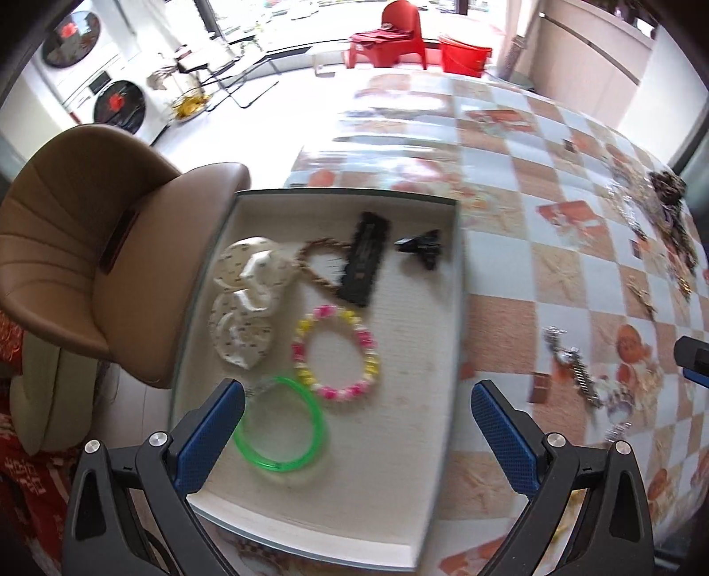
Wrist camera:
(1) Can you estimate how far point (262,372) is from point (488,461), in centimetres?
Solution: Just about 19.3 cm.
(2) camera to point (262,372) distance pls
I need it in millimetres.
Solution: I'd estimate 206 mm.
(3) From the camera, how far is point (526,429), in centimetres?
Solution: Approximately 7.0 cm.
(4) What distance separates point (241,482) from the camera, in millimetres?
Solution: Close to 178 mm.
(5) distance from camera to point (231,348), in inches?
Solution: 8.0 in or so.
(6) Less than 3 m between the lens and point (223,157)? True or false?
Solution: true
